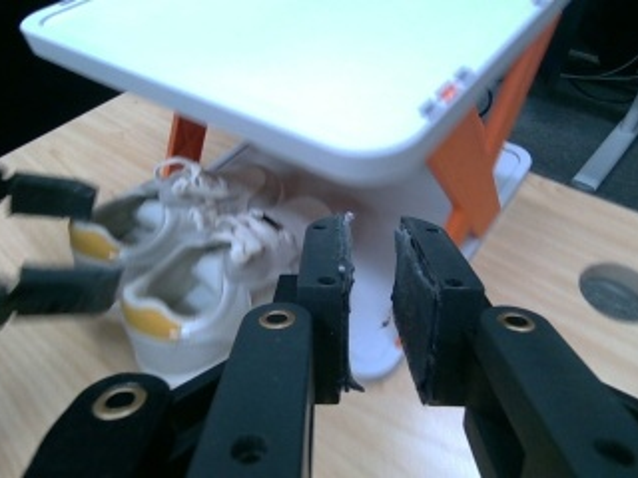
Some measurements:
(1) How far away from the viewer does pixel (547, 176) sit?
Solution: approx. 50.3 in
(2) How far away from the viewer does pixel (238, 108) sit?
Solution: approx. 6.1 in
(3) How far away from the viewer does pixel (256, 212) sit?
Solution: approx. 10.9 in
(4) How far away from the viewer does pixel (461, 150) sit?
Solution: approx. 7.4 in
